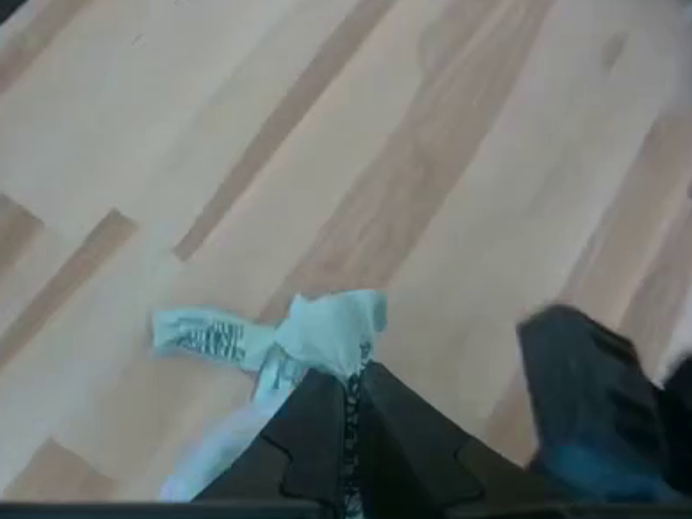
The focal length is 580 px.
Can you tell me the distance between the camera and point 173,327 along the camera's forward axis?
0.864 ft

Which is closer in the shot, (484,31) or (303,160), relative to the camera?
(303,160)

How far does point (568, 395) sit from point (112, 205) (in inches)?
8.40

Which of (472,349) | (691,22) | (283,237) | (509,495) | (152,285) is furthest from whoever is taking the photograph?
(691,22)

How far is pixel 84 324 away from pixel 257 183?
0.110 m

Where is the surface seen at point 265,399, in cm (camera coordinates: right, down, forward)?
(-3.9, 6.7, 27.2)

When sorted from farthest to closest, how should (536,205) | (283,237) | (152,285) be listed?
(536,205) > (283,237) > (152,285)

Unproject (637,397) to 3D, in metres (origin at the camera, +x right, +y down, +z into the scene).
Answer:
(0.088, 0.042, 0.182)

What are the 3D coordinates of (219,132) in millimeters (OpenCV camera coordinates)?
(-66, -66, 298)

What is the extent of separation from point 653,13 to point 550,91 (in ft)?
0.374

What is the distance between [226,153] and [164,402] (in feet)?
0.423

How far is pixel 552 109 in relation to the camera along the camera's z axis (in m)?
0.375

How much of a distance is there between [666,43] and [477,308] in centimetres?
24.5

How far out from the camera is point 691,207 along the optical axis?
0.397m

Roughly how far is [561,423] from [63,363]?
206 millimetres

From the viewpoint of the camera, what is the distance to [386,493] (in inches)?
3.03

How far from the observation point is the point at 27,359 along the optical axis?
0.245 meters

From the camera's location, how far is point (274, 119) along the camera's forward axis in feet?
1.017

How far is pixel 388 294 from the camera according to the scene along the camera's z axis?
1.020 ft

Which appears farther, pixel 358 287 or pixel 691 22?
pixel 691 22

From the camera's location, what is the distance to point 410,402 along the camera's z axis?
87mm

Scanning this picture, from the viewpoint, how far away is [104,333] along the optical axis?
10.16 inches
